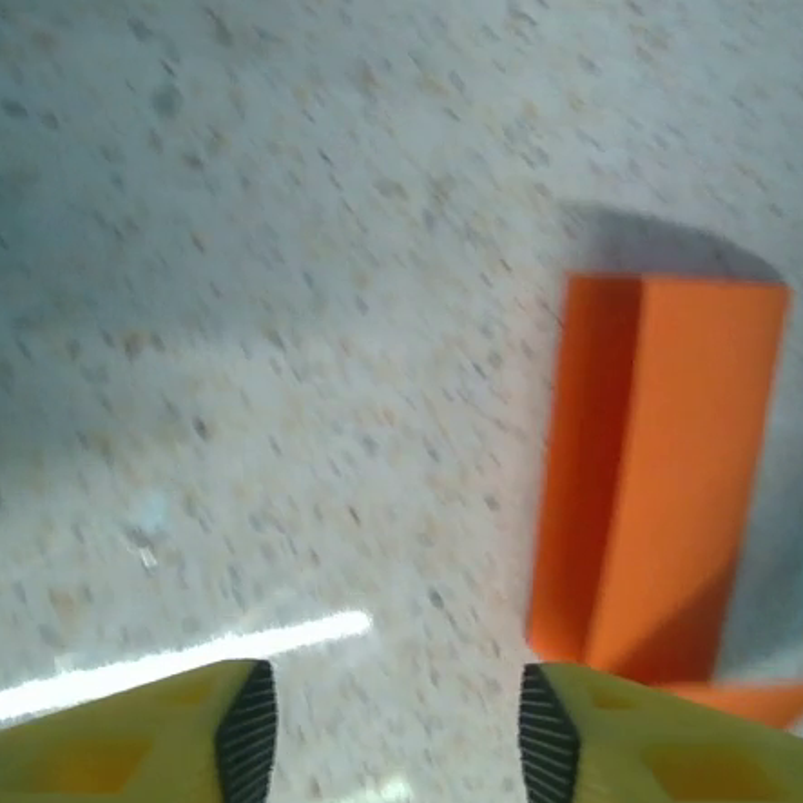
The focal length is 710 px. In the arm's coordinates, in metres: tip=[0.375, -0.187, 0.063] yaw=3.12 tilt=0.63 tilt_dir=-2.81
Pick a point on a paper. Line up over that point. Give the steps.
Paper: pixel (660, 481)
Spot straight below the gripper: (238, 547)
Offset right in the picture ≈ 0.109 m
Offset up in the picture ≈ -0.002 m
Picture right, in the arm's axes = (cos(yaw), sin(yaw)) = (cos(3.12), sin(3.12)) = (-1.000, 0.022)
Picture up, in the arm's axes = (-sin(yaw), cos(yaw)) = (-0.022, -1.000)
Move = offset right × picture right + offset up × picture up = 0.109 × (-1.000, 0.022) + (-0.002) × (-0.022, -1.000) = (-0.109, 0.004) m
Target = tip + move = (0.375, -0.187) + (-0.109, 0.004) = (0.266, -0.183) m
Distance to move = √((-0.109)² + 0.004²) = 0.109 m
Lined up to begin with (within 0.02 m)? 0.109 ≥ 0.02, so no
